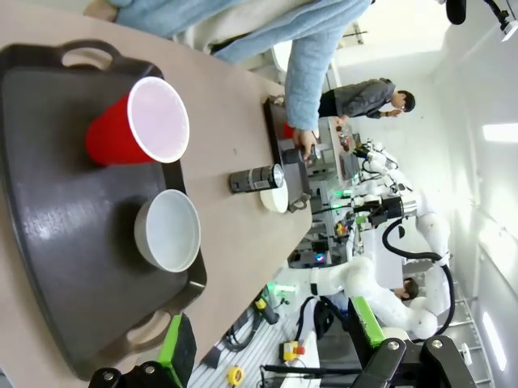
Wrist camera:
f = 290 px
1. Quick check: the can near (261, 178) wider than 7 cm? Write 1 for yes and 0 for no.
0
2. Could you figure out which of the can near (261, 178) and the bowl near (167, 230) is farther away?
the can
